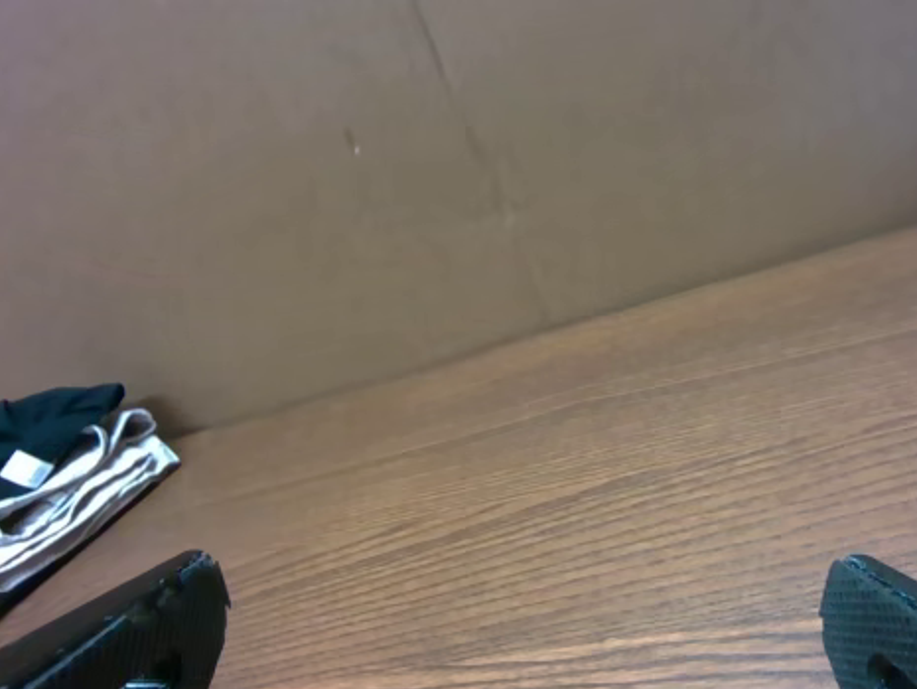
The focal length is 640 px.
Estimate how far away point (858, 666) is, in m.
0.086
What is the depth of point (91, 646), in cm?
6.7
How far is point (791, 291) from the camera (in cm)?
53.8
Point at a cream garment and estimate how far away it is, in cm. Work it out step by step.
Position in the image: (26, 532)
Opposite edges: (10, 500), (59, 560)
Size in the image = √((59 - 10)² + (560 - 500)²) = 77 px
Real size ≈ 6.9 cm
Depth = focal length · real size / size in the image = 640 · 6.9 / 77 = 57.4 cm
